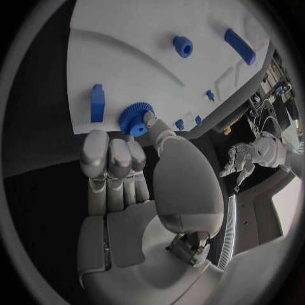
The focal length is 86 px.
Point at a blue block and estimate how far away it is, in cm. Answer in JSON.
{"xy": [97, 103], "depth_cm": 5.9}
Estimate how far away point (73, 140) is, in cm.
11.5
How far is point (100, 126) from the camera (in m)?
0.116
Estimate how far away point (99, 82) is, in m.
0.066
